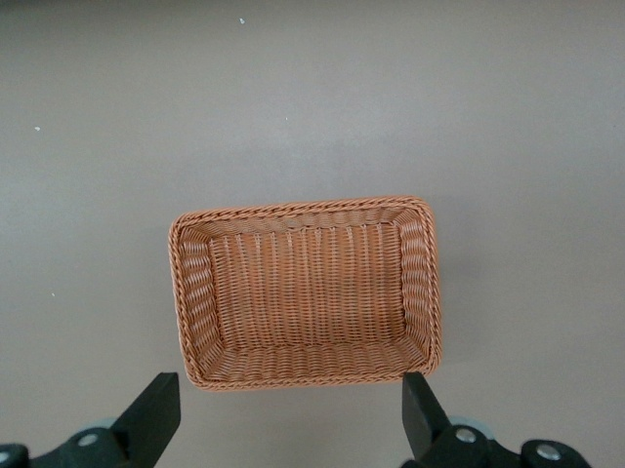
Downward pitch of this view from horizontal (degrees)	86 deg
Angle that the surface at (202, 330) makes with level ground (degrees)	70 deg
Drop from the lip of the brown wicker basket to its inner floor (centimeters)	6.7 centimetres
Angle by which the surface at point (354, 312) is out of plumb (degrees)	89 deg
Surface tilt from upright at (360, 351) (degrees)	18 deg
